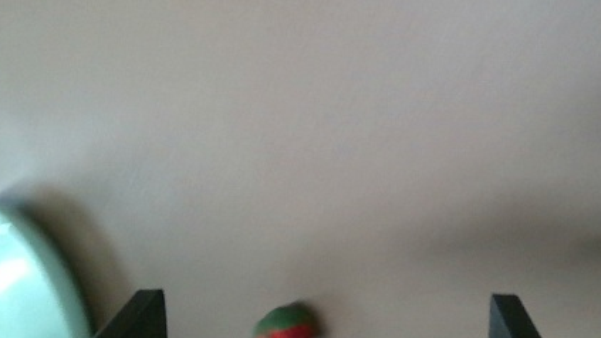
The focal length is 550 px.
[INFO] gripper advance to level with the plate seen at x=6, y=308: 26.8 cm
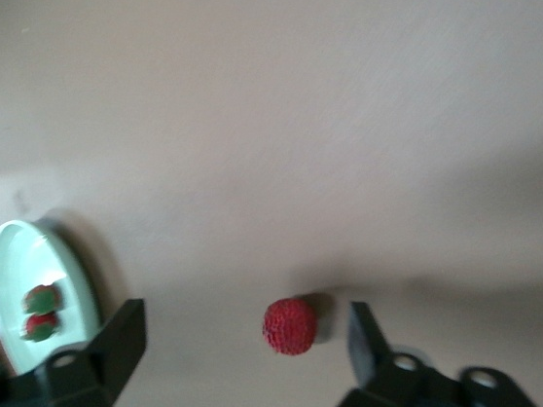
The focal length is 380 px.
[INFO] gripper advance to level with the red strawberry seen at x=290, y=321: 5.0 cm
